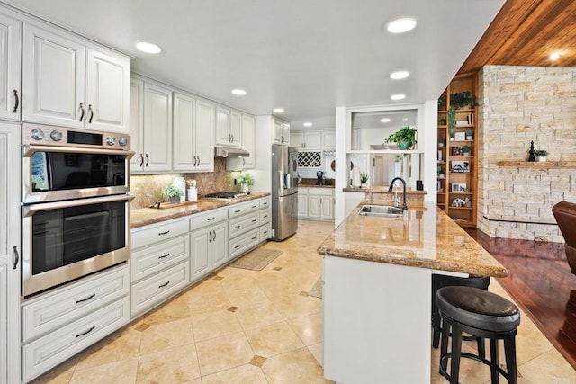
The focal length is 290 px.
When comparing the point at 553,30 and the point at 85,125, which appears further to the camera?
the point at 553,30

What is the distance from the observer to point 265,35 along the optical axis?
210cm

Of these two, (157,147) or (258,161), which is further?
(258,161)

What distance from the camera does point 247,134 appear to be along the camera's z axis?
16.4 ft

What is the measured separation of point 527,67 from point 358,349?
6.42 m

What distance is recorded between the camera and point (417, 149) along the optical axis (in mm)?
4191

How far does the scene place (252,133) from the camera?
517 cm

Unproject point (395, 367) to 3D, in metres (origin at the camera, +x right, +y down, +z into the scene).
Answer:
(0.59, 0.96, 1.59)

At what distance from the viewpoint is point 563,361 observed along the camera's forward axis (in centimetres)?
199

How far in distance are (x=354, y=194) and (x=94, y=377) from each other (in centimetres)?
355

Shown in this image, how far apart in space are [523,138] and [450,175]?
4.70ft

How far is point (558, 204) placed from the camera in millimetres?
3105

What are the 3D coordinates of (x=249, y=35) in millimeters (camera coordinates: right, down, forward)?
(-276, -1130, 2098)

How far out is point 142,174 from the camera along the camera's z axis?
9.79 ft

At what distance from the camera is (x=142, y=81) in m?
2.93

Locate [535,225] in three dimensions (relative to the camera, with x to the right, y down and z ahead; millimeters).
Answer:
(4433, 598, 5215)

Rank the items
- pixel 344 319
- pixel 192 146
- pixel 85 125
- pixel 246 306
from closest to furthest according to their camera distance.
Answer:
pixel 344 319 → pixel 85 125 → pixel 246 306 → pixel 192 146

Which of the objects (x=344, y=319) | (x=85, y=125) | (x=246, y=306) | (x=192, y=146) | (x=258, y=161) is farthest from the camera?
(x=258, y=161)

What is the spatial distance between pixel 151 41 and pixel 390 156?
13.1ft

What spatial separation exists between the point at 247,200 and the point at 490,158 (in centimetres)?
482

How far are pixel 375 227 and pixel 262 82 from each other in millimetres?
2061

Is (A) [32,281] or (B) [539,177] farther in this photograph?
(B) [539,177]

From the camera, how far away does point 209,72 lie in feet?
9.51
